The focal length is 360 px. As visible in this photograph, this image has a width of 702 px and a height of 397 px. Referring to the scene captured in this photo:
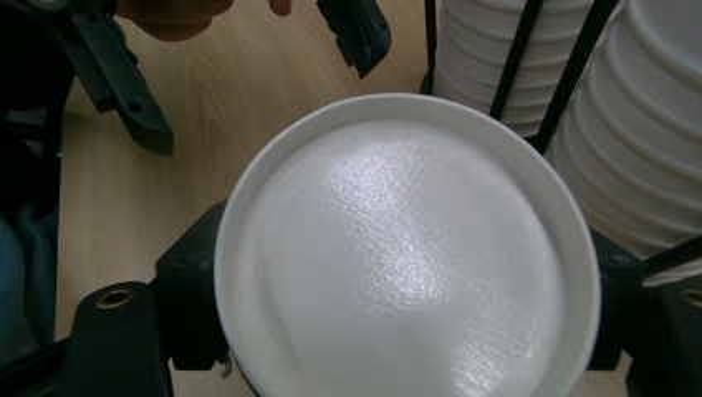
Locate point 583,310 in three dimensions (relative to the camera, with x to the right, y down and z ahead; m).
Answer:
(0.043, 0.021, 0.066)

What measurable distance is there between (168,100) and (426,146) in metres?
0.29

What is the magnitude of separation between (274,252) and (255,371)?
2.2cm

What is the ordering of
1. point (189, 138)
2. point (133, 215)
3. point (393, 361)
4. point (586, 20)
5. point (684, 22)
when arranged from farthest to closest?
point (189, 138) > point (133, 215) > point (586, 20) > point (684, 22) > point (393, 361)

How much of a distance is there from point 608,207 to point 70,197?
33.3cm

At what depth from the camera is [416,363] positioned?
64mm

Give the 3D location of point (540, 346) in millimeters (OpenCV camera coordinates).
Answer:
(35, 27, 66)

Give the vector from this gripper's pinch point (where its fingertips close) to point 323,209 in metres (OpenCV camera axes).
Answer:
(-0.014, -0.004, -0.037)

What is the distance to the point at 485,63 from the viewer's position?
0.605 ft

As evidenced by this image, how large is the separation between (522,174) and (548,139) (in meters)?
0.11

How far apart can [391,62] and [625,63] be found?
201 mm

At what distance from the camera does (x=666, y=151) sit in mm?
108

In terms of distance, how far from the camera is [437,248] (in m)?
0.07

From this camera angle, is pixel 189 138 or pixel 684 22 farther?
pixel 189 138

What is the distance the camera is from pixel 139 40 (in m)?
0.36

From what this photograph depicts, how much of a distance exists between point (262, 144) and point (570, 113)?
0.20m

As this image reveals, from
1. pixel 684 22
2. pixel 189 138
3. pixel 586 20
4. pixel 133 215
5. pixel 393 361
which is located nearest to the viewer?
pixel 393 361

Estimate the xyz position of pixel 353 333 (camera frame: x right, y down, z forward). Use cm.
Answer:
(0.1, 2.5, 6.6)

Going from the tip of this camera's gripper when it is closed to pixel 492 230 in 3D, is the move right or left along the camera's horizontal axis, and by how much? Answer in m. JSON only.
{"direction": "right", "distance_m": 0.020}

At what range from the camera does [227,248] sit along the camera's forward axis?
7.0 cm

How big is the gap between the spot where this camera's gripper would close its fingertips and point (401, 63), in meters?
0.21

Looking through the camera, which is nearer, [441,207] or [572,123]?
[441,207]

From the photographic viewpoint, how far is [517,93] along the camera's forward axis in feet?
0.62

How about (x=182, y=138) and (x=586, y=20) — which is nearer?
(x=586, y=20)

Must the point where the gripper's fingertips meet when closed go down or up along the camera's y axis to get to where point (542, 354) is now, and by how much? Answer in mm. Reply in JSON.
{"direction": "down", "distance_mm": 22}

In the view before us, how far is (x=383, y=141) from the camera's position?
0.266ft

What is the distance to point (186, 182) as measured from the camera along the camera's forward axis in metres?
0.26
